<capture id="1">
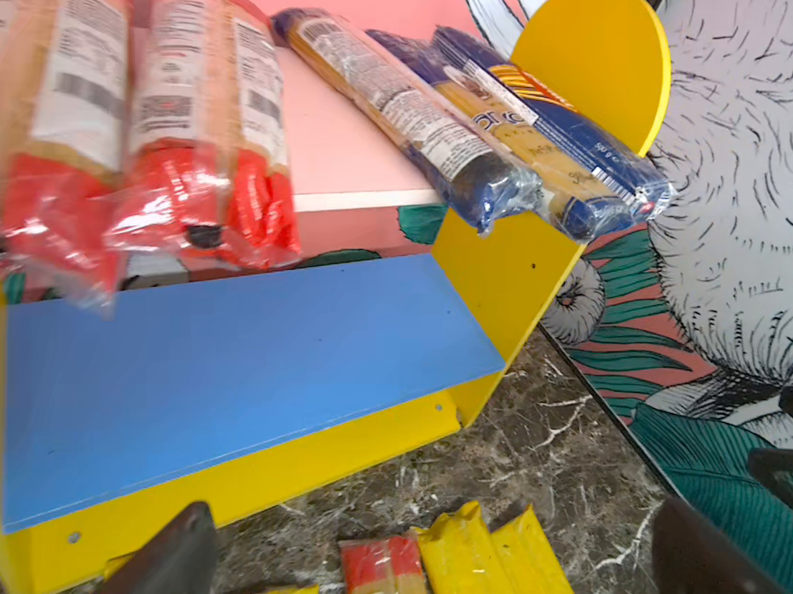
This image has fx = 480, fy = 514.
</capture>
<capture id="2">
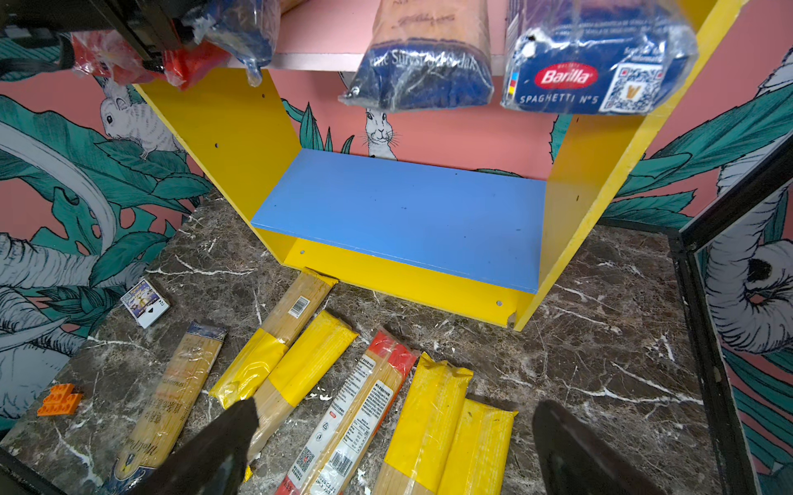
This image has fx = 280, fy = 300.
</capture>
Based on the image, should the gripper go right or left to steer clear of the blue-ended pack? left
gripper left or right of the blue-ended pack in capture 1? left
